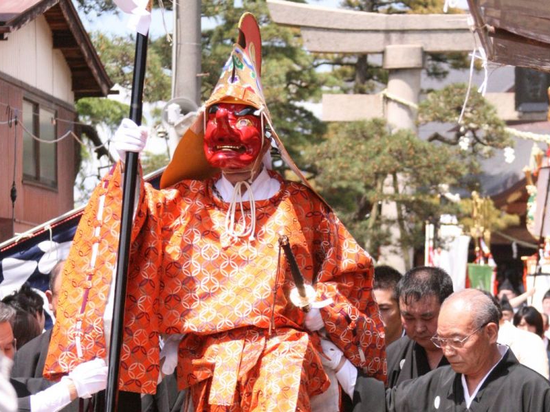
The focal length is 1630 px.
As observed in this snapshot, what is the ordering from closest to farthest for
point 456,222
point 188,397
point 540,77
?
point 188,397 → point 456,222 → point 540,77

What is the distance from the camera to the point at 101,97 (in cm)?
2273

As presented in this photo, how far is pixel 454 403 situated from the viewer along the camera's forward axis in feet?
21.5

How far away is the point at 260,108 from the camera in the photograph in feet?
24.9

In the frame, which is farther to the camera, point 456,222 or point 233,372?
point 456,222

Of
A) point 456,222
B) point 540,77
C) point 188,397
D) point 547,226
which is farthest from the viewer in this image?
point 540,77

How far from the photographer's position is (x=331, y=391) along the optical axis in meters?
7.58

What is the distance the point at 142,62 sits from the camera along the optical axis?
6257mm

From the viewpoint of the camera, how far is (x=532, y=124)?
138 ft

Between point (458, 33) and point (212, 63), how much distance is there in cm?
535

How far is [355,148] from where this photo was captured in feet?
83.4

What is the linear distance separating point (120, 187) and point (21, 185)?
11.4 m

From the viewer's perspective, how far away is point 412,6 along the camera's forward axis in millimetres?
32668

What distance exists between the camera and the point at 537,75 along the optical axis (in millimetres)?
32481

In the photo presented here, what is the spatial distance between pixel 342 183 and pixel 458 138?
3452mm

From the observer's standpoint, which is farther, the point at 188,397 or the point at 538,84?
the point at 538,84

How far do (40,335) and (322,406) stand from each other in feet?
5.24

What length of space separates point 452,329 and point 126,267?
134 cm

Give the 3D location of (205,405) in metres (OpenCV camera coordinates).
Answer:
(-0.31, 0.89, 7.30)

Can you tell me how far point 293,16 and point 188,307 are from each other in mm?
18239

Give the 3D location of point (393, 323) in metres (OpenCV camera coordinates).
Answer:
(0.69, 0.68, 9.41)

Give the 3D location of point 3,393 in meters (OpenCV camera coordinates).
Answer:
(-0.45, 0.31, 2.67)

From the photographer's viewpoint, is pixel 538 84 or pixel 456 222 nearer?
pixel 456 222
